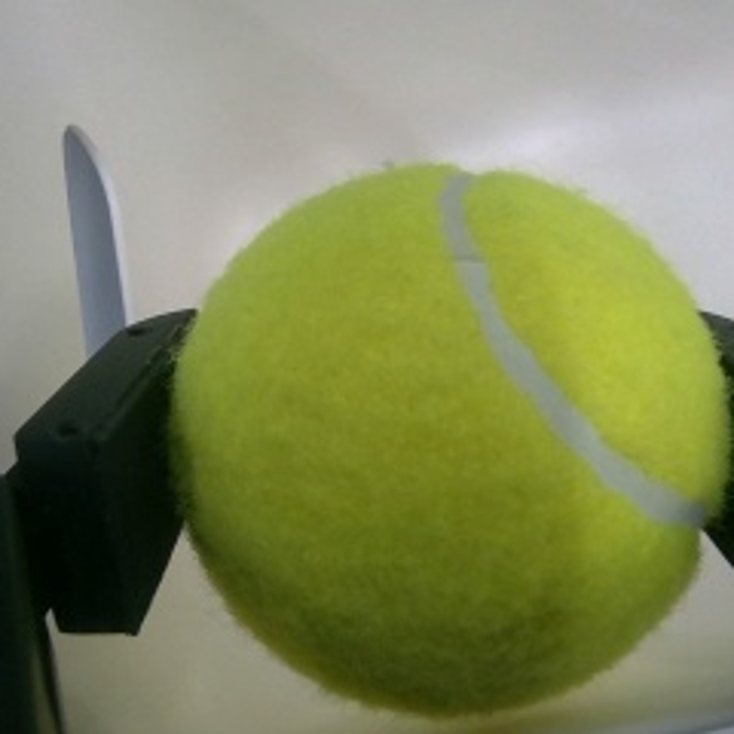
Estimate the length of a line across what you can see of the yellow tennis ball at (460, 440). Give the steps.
True span ~ 6.7 cm
Endpoints: (172, 440), (729, 440)
Apparent span = 729 - 172 = 557 px
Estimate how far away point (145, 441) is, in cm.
7.8
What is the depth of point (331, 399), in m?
0.067
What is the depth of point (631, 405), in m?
0.069
